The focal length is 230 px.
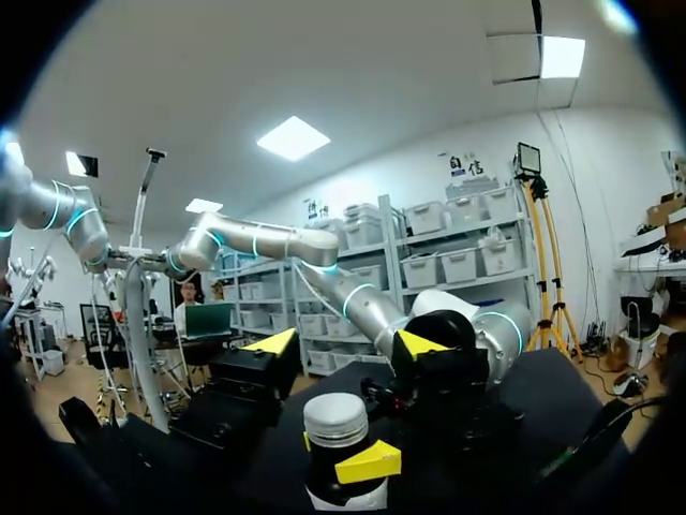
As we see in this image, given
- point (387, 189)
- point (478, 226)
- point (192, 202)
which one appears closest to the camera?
point (478, 226)

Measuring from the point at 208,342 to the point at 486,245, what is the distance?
2.001 metres

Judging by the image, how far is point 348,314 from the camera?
0.487 meters

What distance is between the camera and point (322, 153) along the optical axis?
102.31 inches

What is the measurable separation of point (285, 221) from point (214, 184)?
1302mm

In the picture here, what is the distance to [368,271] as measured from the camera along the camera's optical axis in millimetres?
1927

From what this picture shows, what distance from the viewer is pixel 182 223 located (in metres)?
4.099

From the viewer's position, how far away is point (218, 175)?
269.6 centimetres

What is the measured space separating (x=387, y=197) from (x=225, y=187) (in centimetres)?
256.8

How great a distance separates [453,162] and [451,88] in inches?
32.42

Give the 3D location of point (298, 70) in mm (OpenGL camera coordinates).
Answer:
(-401, 1472, -1346)

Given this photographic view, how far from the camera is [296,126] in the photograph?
6.584ft

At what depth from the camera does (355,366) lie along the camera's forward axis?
26.02 inches

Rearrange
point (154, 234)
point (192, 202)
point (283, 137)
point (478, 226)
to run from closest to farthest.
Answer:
point (478, 226) < point (283, 137) < point (192, 202) < point (154, 234)

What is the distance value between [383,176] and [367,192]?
28.0cm

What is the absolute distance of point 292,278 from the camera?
8.201ft

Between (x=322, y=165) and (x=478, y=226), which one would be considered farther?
(x=322, y=165)

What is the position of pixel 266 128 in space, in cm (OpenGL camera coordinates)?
(-86.8, 132.3, -202.0)

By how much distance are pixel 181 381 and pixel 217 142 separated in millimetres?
3158

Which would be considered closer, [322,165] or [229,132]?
[229,132]

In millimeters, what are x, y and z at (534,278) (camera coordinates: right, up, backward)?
(1362, -183, -1234)

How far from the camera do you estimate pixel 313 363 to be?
82.40 inches

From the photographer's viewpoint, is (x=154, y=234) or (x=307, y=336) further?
(x=154, y=234)
